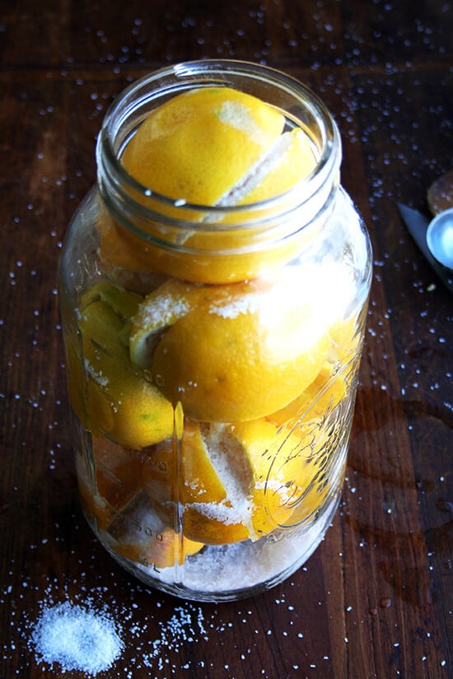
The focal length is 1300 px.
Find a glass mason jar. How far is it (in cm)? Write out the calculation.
Location: (212, 356)
Opposite edges: (203, 599), (224, 64)
Size in the image = sqrt((224 - 203)^2 + (599 - 64)^2) = 535 px
Actual size: about 20.1 cm
Depth = focal length * actual size / size in the image = 1300 * 20.1 / 535 = 48.8 cm
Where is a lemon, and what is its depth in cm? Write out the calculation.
Location: (211, 176)
Opposite edges: (148, 272), (263, 102)
Size in the image = sqrt((263 - 148)^2 + (272 - 102)^2) = 205 px
Actual size: about 7.2 cm
Depth = focal length * actual size / size in the image = 1300 * 7.2 / 205 = 45.7 cm
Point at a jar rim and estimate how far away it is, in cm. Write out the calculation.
Location: (200, 79)
Opposite edges: (101, 127), (338, 135)
Size in the image = sqrt((338 - 101)^2 + (135 - 127)^2) = 237 px
Actual size: about 8.8 cm
Depth = focal length * actual size / size in the image = 1300 * 8.8 / 237 = 48.3 cm
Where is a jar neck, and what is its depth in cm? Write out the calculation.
Location: (217, 218)
Opposite edges: (98, 164), (340, 154)
Size in the image = sqrt((340 - 98)^2 + (164 - 154)^2) = 242 px
Actual size: about 8.5 cm
Depth = focal length * actual size / size in the image = 1300 * 8.5 / 242 = 45.7 cm
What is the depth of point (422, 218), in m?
0.698
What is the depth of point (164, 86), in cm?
50.0
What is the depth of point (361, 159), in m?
0.721
